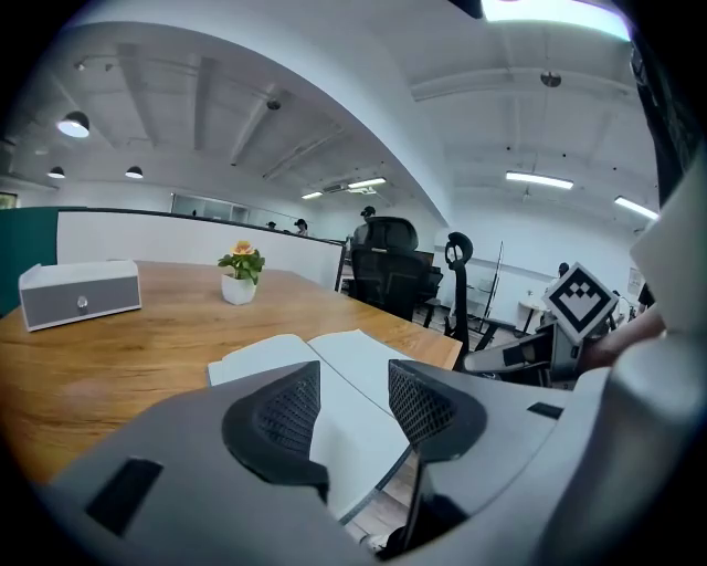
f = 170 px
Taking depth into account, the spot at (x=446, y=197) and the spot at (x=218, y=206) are 6.21m apart.
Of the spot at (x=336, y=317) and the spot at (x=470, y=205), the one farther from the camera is the spot at (x=470, y=205).
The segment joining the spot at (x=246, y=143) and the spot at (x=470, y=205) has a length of 6.04m.
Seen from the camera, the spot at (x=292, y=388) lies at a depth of 0.08m.
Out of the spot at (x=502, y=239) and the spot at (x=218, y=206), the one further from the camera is the spot at (x=218, y=206).
